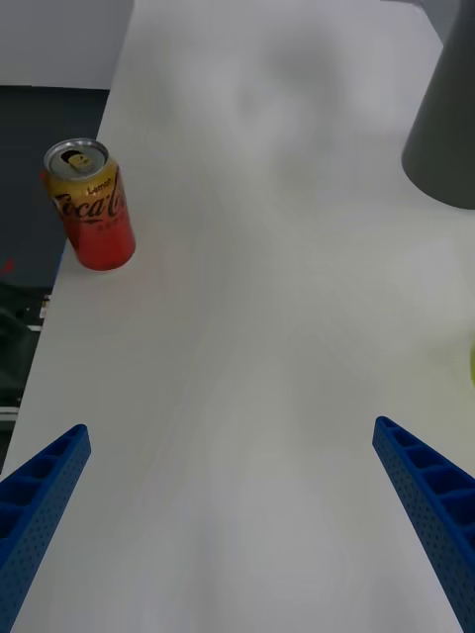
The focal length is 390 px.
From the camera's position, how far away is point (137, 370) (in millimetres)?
361

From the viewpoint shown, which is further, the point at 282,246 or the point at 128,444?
the point at 282,246

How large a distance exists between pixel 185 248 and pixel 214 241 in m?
0.035

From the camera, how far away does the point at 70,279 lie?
1.335ft

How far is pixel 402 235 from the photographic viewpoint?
0.485 metres

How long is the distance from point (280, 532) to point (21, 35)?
7.398ft

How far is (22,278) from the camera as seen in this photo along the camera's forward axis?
136.8cm

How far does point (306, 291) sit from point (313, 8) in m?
0.734

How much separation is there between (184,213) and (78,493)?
0.320 m

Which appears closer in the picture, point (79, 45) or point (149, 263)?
point (149, 263)

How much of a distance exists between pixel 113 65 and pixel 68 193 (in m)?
1.982

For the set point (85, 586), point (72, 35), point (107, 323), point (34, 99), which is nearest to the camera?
point (85, 586)

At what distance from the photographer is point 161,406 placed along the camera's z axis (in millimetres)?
345

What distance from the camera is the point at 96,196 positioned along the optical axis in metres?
0.330

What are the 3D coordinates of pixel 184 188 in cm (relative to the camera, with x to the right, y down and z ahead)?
(-6.2, -16.6, 49.2)

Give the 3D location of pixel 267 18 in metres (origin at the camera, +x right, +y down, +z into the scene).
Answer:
(0.068, -0.602, 0.766)

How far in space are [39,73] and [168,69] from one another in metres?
1.710

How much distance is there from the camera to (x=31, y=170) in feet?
5.458

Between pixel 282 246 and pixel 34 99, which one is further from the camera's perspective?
pixel 34 99

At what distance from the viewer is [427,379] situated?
0.385m

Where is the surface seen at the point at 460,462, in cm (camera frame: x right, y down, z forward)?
(20.3, 12.8, 34.4)

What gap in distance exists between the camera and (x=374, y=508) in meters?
0.319

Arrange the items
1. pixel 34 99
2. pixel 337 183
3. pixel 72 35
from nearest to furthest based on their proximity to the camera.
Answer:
1. pixel 337 183
2. pixel 72 35
3. pixel 34 99
